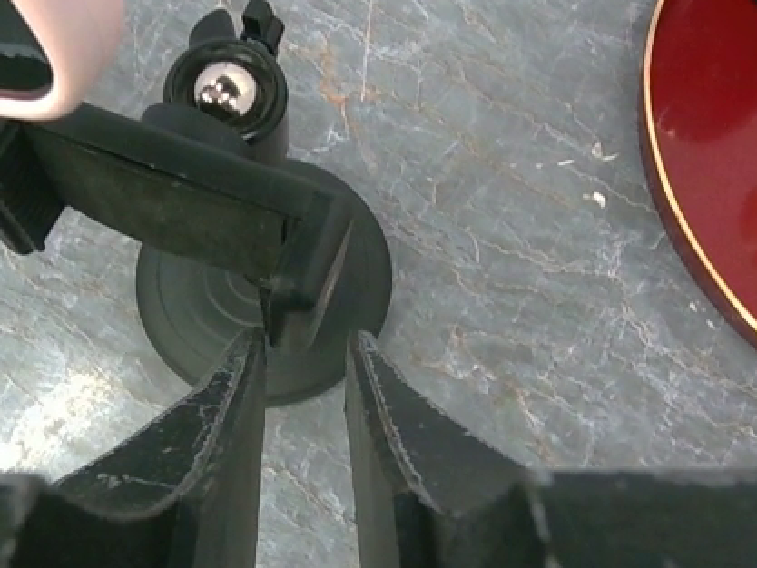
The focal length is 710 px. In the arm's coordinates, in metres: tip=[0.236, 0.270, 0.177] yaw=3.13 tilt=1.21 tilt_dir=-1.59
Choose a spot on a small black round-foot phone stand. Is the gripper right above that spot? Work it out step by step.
Small black round-foot phone stand: at (196, 307)
Spot straight below the gripper: (307, 349)
Offset right in the picture ≈ -0.046 m
Offset up in the picture ≈ 0.048 m
Picture right, in the arm's axes = (cos(yaw), sin(yaw)) = (cos(3.13), sin(3.13)) = (-1.000, 0.012)
Picture up, in the arm's axes = (-sin(yaw), cos(yaw)) = (-0.012, -1.000)
Move = offset right × picture right + offset up × picture up = -0.046 × (-1.000, 0.012) + 0.048 × (-0.012, -1.000) = (0.045, -0.049) m
New position = tip + move = (0.236, 0.270) + (0.045, -0.049) = (0.281, 0.221) m
Length of the move = √(0.045² + (-0.049)²) = 0.067 m
Lined up (within 0.02 m)? 0.067 ≥ 0.02, so no
